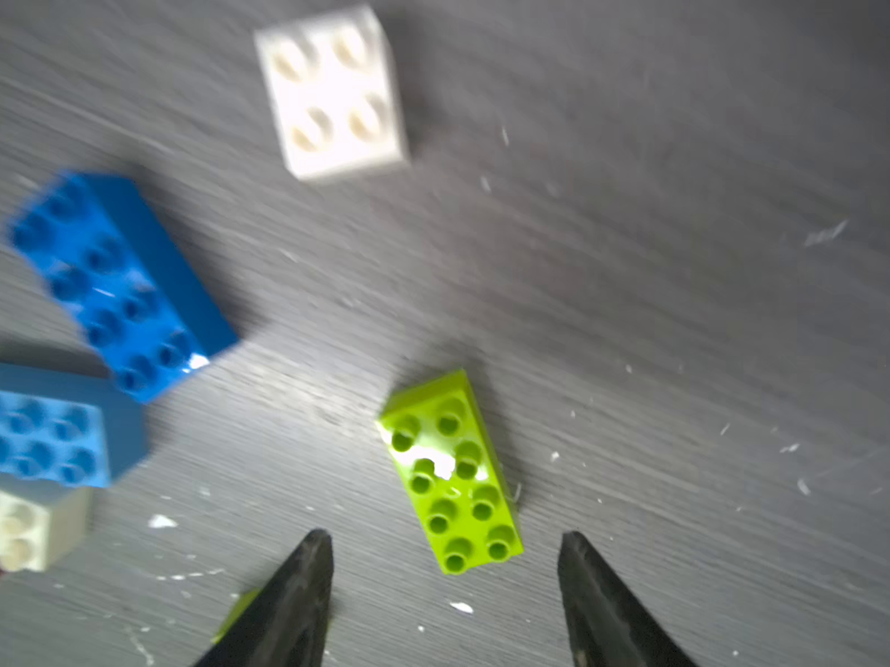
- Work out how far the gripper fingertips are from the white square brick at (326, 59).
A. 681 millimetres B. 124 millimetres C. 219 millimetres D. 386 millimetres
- B. 124 millimetres
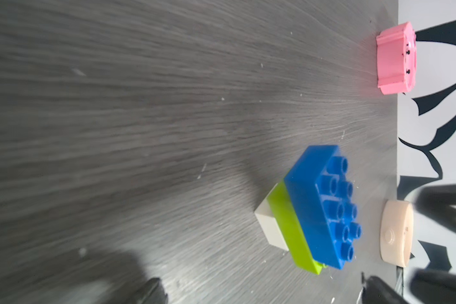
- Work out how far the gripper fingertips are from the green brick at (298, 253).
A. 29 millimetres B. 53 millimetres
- B. 53 millimetres
